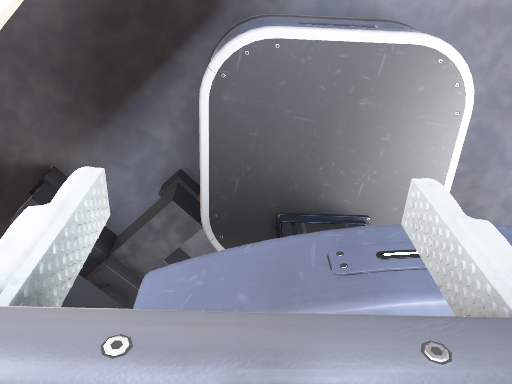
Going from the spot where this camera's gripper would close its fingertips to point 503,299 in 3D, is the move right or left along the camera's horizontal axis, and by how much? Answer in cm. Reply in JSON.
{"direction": "right", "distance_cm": 5.7}

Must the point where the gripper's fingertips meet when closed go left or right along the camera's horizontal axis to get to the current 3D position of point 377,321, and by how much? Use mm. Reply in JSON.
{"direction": "right", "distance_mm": 20}

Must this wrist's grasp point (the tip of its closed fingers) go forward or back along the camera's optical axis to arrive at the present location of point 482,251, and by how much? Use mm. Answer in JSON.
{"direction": "back", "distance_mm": 45}

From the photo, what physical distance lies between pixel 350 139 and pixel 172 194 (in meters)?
0.428

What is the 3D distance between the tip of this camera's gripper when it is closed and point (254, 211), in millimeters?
688

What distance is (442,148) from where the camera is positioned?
2.618 feet

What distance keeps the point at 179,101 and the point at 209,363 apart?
98.1 cm

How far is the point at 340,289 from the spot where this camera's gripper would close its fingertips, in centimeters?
10.5

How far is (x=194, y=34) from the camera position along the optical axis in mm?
938

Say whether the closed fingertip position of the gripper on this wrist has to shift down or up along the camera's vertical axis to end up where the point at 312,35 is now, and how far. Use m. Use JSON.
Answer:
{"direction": "up", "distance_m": 0.252}

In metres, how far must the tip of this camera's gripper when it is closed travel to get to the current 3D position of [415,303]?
0.120

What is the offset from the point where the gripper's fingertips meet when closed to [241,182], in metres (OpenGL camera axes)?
(-0.028, 0.019, -0.658)

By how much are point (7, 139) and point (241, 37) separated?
665 millimetres

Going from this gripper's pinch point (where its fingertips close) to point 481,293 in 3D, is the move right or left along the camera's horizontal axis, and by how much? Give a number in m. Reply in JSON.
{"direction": "right", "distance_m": 0.056}

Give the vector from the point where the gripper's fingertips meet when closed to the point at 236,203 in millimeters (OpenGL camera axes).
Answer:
(-38, -20, -678)

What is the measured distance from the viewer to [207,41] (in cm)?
94.5

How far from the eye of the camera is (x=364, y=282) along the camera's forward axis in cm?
24.6

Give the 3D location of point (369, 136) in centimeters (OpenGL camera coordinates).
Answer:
(20.2, 9.9, -78.5)

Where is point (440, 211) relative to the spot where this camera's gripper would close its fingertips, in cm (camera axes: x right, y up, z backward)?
(5.7, -0.4, 2.5)

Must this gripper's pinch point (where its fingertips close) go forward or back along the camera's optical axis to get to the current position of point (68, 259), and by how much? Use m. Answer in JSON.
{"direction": "back", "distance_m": 0.039}
